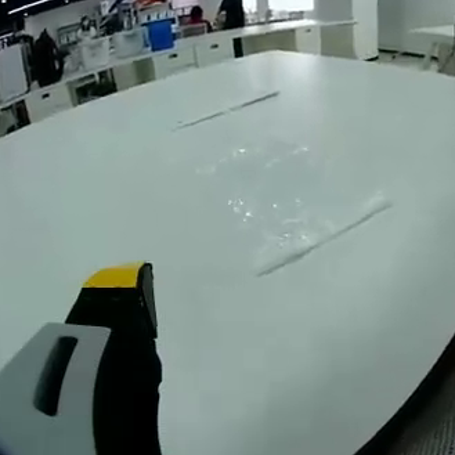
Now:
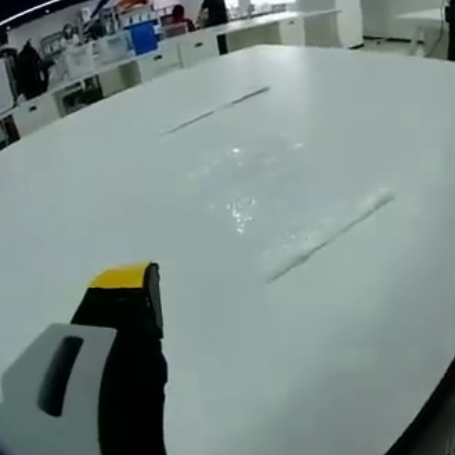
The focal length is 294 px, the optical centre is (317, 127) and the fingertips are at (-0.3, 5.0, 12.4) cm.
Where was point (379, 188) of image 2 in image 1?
[378, 195]
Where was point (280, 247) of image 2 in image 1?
[277, 244]
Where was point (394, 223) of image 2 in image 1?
[391, 229]
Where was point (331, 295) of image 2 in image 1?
[322, 293]
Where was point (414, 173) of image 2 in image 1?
[413, 183]
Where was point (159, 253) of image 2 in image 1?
[160, 245]
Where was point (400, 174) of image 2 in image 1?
[399, 184]
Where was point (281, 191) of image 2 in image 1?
[284, 191]
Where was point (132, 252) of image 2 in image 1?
[132, 246]
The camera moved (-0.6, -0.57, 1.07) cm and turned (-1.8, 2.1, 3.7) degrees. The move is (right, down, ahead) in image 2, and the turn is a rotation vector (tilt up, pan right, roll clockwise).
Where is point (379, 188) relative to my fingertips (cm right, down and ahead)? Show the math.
In image 1: (378, 195)
Lens distortion: small
Corrected for the turn = (378, 195) rotated by (1.8, -2.1, -3.7) degrees = (370, 181)
Parallax in x = 370 - 379 = -9 px, too small to triangulate
Estimated depth ≈ 33.6 cm
Right of the camera ≈ 7.4 cm
Down from the camera ≈ 7.3 cm
From the fingertips = (right, down, depth) - fingertips = (7.4, 7.3, 33.6) - (-0.3, 5.0, 12.4) = (7.7, 2.3, 21.2) cm
Between the fingers? no
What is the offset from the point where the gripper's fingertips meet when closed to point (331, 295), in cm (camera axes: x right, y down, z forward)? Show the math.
In image 1: (322, 293)
Lens distortion: too large to triangulate
Estimated depth ≈ 21.4 cm
Right of the camera ≈ 1.2 cm
Down from the camera ≈ 13.9 cm
From the fingertips = (right, down, depth) - fingertips = (1.2, 13.9, 21.4) - (-0.3, 5.0, 12.4) = (1.5, 8.9, 9.0) cm
Between the fingers? no
